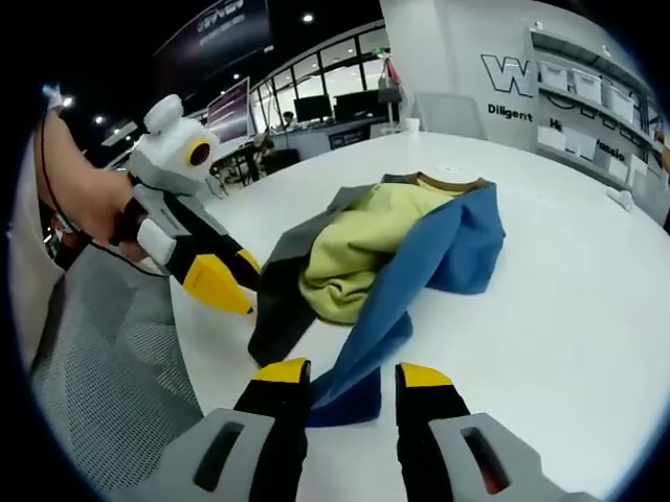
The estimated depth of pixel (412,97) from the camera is 1971 mm.
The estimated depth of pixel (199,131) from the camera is 128 mm.
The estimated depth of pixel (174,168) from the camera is 125 mm.
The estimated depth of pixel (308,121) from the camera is 2451 mm.
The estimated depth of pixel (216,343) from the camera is 189 mm.
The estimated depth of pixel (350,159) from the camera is 618 mm.
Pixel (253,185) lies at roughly 593 mm from the camera.
